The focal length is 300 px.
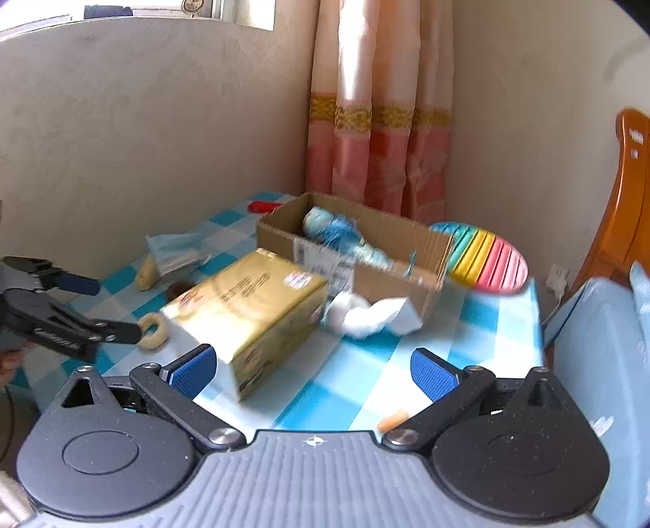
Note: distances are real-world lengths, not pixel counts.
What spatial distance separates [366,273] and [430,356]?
0.641ft

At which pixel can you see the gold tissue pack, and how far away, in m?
(252, 308), 0.251 m

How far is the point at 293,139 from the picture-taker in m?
0.65

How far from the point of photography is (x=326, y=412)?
0.785ft

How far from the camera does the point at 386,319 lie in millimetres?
289

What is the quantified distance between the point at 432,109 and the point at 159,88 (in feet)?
2.18

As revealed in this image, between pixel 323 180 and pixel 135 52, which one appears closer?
pixel 135 52

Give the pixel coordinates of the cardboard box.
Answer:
(365,260)

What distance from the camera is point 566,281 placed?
898 mm

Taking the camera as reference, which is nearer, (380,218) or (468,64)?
(380,218)

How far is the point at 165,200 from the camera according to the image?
1.384 ft

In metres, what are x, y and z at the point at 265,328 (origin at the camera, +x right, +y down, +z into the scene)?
(-0.041, 0.039, 0.236)

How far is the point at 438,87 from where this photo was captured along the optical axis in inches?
28.78

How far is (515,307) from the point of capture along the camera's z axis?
0.37 m

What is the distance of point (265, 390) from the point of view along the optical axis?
0.25 metres

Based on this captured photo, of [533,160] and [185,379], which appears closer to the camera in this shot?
[185,379]

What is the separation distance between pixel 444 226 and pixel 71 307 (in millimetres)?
624

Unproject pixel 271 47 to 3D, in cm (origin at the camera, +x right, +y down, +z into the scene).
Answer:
(-8.8, -45.0, 45.6)

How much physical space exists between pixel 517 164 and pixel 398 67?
0.65 m
